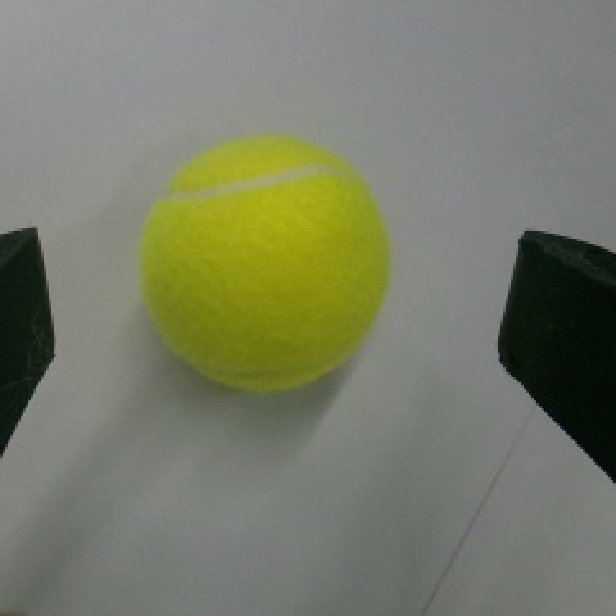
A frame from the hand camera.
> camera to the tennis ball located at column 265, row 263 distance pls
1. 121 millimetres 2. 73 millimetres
1.
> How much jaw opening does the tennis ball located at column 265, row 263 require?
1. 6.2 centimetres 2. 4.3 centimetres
1.
